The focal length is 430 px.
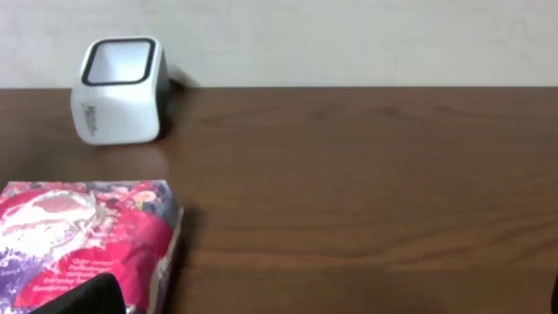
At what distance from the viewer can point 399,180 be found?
0.407 meters

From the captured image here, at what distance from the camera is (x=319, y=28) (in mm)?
567

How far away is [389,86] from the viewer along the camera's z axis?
1.969 feet

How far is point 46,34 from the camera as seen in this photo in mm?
608

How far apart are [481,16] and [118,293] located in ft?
1.896

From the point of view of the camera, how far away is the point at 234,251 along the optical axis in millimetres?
342

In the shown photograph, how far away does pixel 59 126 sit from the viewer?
544mm

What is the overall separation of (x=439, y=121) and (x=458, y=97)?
3.31 inches

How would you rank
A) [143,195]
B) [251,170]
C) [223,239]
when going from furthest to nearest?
[251,170] → [223,239] → [143,195]

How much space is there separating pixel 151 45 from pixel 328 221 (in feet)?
1.023

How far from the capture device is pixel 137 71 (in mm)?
501

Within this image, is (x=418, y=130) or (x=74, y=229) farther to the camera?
(x=418, y=130)

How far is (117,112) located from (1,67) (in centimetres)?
28.2

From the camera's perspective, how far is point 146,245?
0.935ft

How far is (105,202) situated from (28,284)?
7.2 centimetres

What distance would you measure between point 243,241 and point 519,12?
0.470m

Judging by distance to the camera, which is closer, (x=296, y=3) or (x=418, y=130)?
(x=418, y=130)

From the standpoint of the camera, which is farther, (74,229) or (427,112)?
(427,112)

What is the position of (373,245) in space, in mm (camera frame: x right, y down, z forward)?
(76, 70, 335)

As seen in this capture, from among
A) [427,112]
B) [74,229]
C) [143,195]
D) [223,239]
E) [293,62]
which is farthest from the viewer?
[293,62]

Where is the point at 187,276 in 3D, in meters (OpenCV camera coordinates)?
(-0.066, 0.088, 0.324)

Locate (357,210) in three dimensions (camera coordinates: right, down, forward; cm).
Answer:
(7.0, 4.8, 37.3)

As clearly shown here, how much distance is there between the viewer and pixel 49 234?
277mm
